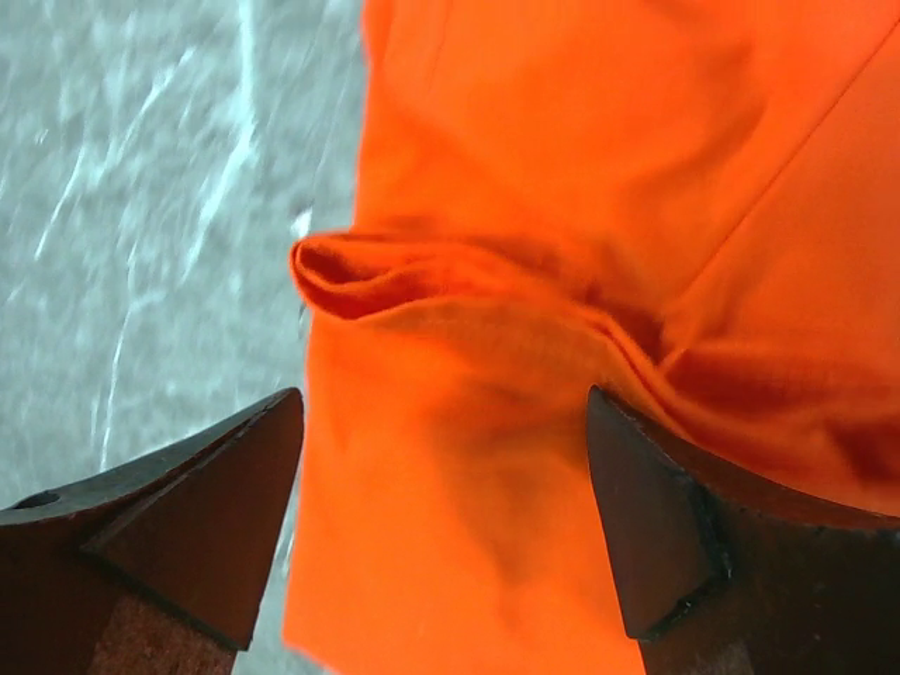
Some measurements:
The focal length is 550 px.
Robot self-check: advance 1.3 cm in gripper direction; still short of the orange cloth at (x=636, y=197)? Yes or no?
yes
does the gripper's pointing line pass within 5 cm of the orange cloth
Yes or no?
no
